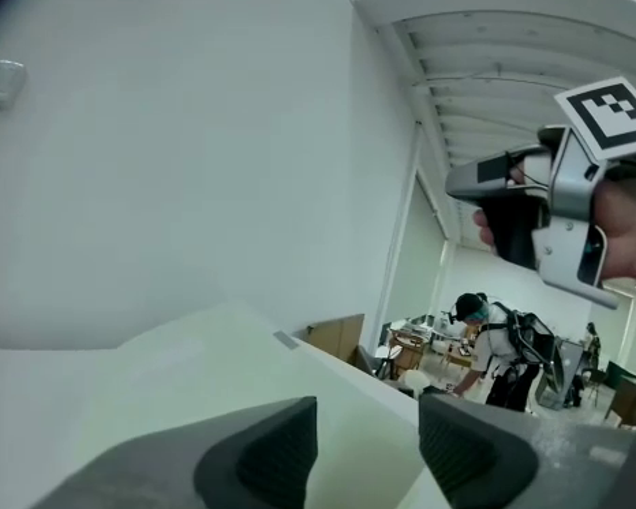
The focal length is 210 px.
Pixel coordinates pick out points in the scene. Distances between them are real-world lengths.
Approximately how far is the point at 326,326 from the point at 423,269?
8.780 ft

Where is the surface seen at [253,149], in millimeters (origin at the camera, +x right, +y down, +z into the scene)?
(-210, -332, 644)

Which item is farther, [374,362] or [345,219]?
[374,362]

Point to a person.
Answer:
(502, 348)

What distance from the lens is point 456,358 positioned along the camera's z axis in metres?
1.960

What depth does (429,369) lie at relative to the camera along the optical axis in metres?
2.578

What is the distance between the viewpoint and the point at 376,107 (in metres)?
1.077

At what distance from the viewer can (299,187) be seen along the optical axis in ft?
2.638

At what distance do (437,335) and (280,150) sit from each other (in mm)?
4321

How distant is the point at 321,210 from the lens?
2.988 feet

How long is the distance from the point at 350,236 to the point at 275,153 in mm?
566

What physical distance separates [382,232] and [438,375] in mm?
2532

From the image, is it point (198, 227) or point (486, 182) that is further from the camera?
point (198, 227)

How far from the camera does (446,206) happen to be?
2.860m

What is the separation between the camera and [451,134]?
171.5 centimetres

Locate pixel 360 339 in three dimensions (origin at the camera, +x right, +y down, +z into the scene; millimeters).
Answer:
(299, 611, 1376)

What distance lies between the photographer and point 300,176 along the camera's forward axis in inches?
31.54

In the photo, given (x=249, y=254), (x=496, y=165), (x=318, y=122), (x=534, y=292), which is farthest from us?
(x=534, y=292)
